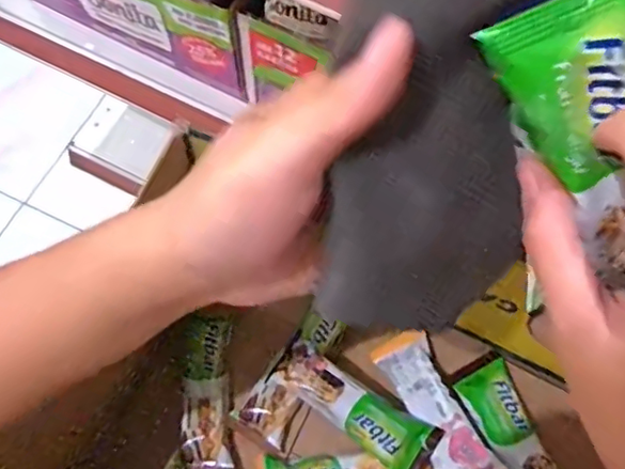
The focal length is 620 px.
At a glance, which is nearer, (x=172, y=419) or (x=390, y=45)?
(x=390, y=45)

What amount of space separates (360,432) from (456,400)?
82 millimetres

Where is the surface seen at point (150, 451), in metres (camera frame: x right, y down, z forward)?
(-0.127, 0.170, 0.480)

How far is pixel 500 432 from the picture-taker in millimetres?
454

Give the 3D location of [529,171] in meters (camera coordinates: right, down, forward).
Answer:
(0.070, -0.020, 0.198)

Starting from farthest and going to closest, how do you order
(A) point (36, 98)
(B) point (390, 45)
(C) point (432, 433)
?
(A) point (36, 98)
(C) point (432, 433)
(B) point (390, 45)

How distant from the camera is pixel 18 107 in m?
1.386

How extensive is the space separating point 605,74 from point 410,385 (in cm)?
35.6

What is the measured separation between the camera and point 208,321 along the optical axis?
50.2cm

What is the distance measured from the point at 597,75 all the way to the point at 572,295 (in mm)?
64

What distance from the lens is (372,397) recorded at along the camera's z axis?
0.463 m

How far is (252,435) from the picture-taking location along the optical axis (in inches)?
19.20

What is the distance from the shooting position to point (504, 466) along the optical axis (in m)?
0.445

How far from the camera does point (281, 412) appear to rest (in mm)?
475

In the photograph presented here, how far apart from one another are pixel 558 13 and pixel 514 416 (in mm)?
362

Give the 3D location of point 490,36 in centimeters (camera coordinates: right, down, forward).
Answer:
(4.8, -5.3, 16.6)

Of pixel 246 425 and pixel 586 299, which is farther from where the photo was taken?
pixel 246 425

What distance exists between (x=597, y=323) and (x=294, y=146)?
0.336ft

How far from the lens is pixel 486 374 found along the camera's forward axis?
0.477m

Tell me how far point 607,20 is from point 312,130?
85 millimetres

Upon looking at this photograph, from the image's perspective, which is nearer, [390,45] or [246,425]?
[390,45]

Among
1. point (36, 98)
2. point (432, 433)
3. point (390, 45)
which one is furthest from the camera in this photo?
point (36, 98)

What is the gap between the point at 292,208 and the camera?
7.39 inches
